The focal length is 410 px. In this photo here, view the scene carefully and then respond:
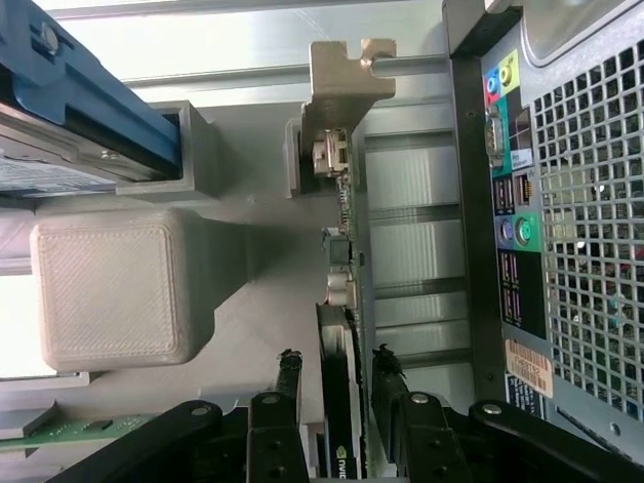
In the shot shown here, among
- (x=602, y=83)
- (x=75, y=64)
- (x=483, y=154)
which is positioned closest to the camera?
(x=75, y=64)

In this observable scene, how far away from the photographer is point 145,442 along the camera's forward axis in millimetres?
83

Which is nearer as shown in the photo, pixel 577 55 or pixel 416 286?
pixel 577 55

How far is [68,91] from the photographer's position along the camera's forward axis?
0.303 feet

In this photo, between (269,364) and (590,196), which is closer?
(590,196)

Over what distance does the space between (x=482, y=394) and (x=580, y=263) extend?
0.316 ft

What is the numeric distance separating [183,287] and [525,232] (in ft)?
0.51

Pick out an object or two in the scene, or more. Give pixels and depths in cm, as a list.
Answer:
- gpu [344,288]: 13.9 cm

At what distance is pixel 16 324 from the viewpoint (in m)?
0.19

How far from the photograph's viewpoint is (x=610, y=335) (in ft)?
0.43

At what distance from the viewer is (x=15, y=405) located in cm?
20.1

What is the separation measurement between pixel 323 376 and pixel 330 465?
32 millimetres

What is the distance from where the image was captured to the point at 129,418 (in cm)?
20.2

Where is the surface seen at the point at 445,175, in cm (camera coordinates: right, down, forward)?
(6.6, -3.5, 21.8)

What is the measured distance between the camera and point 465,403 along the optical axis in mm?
219

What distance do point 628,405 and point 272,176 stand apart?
171mm

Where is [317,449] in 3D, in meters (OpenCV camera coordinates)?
(-0.002, 0.096, 0.185)

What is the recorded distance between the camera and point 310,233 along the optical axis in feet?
0.69
